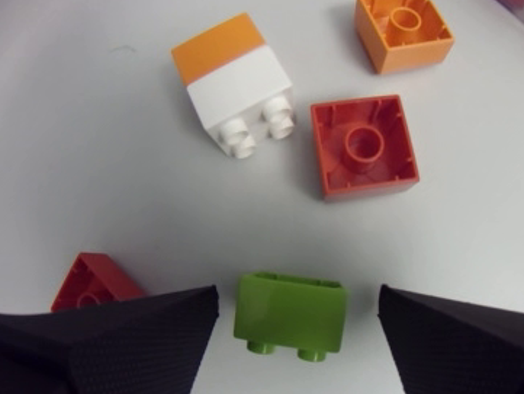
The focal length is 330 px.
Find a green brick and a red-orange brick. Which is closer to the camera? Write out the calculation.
Green brick: at (286, 324), depth ≈ 9.0 cm
Red-orange brick: at (363, 147), depth ≈ 11.6 cm
Depths: 9.0 < 11.6
Closer: green brick
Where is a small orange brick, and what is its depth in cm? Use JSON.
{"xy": [404, 29], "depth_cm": 11.3}
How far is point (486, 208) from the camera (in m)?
0.12
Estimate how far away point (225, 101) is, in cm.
10.1
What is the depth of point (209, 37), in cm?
10.4
